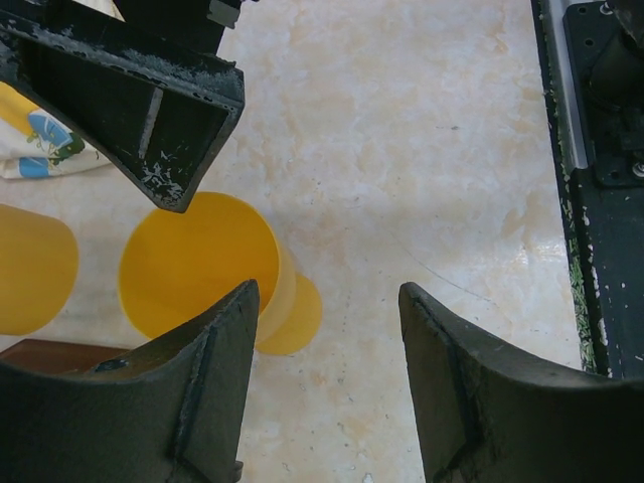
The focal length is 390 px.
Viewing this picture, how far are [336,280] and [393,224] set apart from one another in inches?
2.86

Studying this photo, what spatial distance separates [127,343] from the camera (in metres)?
0.360

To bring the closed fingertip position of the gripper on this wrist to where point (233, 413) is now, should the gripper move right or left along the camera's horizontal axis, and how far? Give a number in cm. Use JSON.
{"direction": "left", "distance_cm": 2.8}

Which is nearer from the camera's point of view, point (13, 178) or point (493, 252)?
point (493, 252)

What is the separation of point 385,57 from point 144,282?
1.120 feet

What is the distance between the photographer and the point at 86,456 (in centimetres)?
5.1

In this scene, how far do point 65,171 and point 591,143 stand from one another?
20.60 inches

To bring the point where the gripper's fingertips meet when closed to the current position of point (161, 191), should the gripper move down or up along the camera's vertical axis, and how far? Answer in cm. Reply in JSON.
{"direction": "up", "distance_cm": 4.0}

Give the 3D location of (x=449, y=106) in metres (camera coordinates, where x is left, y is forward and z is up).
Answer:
(-0.121, 0.387, 0.134)

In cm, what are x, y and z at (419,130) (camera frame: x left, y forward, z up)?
(-9.0, 38.3, 10.9)

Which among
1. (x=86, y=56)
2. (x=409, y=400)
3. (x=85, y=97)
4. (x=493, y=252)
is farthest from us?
(x=493, y=252)

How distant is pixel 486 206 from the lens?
35.2 cm

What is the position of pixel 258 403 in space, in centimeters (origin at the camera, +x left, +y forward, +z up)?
(5.8, 32.9, -13.5)

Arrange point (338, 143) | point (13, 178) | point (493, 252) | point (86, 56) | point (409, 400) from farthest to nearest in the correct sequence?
point (13, 178) > point (338, 143) > point (493, 252) > point (409, 400) > point (86, 56)

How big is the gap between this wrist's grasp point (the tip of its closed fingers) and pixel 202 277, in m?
0.086

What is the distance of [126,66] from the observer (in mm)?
106

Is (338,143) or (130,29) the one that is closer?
(130,29)

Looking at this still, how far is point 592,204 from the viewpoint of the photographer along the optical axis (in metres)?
0.336

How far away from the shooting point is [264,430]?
322mm

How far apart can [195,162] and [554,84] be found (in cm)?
37.4

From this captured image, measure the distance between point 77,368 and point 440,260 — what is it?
32.8cm

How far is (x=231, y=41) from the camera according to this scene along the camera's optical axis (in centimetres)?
45.1

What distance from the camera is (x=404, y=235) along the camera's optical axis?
0.354m

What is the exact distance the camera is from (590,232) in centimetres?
33.0

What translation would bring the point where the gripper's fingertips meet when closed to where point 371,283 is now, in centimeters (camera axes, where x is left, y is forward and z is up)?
(-3.8, 19.7, -1.7)

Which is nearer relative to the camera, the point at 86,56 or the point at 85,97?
the point at 86,56

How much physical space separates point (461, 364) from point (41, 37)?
127mm
